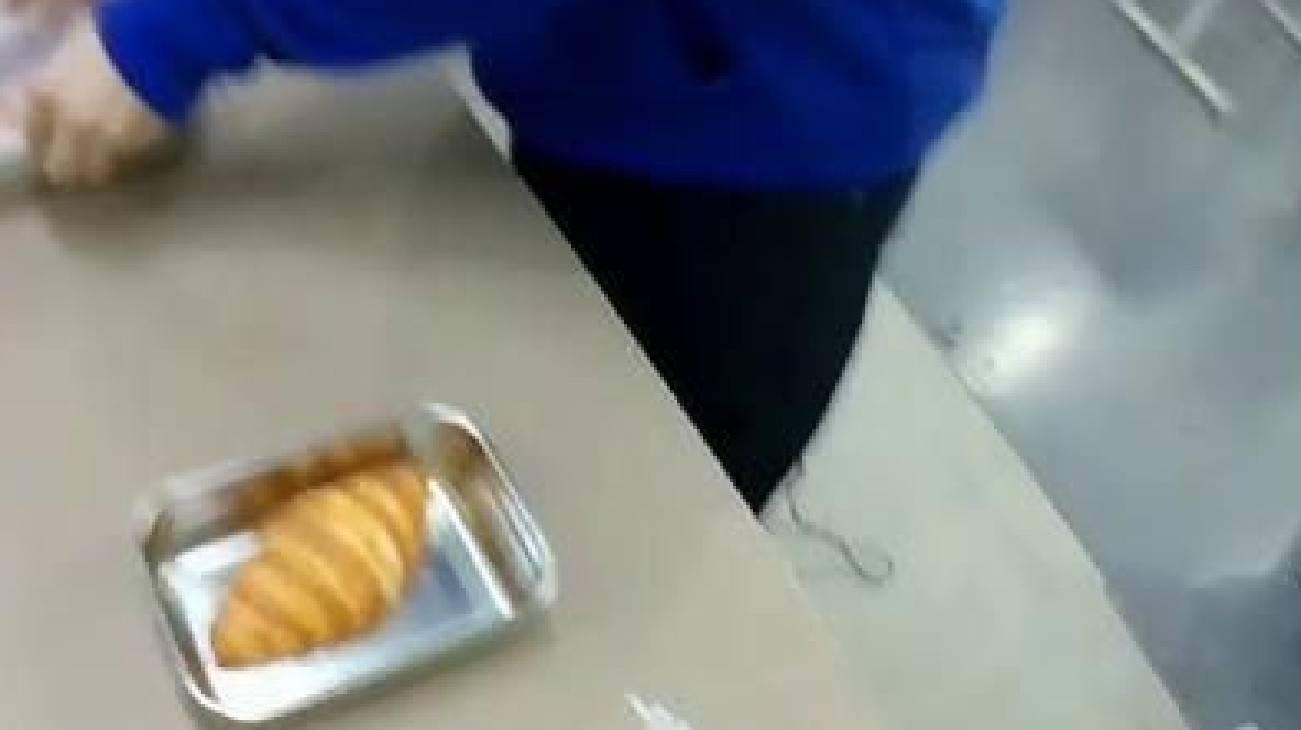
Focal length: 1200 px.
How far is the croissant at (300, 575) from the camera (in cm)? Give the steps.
True size: about 11.1 cm
Edge pixels: (217, 609), (423, 527)
Apparent size = sqrt((423 - 217)^2 + (609 - 527)^2) = 222 px
Distance from the camera = focal length * true size / apparent size = 1200 * 11.1 / 222 = 60.0 cm
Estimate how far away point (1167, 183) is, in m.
2.38
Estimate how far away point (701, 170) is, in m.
0.71
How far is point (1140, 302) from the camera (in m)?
2.15
